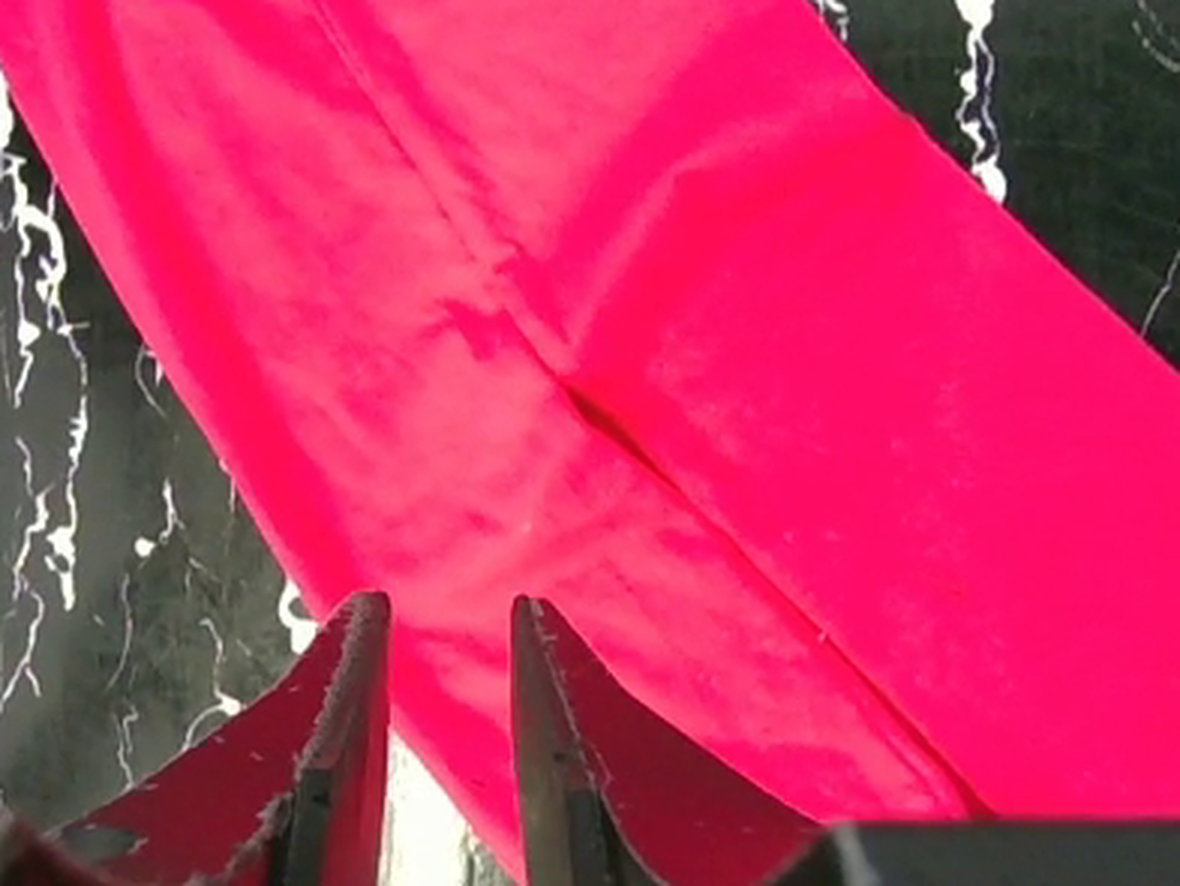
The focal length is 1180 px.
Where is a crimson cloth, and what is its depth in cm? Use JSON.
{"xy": [544, 265], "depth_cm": 33.0}
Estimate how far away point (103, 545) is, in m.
0.380
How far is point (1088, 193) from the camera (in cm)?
29.0
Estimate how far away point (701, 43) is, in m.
0.316
